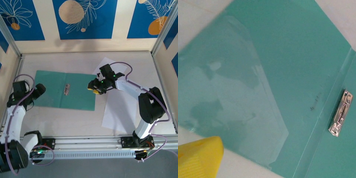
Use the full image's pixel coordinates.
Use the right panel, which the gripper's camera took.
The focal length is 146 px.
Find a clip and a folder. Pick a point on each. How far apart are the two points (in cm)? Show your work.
Clip: at (340, 118), depth ≈ 29.2 cm
Folder: at (292, 66), depth ≈ 25.8 cm
Offset across the image ≈ 13.8 cm
Depth offset = 29.2 - 25.8 = 3.4 cm
Straight-line distance = √(offset across the image² + depth offset²) = √(13.8² + 3.4²) = 14.2 cm
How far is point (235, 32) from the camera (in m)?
0.219
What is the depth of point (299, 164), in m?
0.242
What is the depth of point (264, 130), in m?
0.221
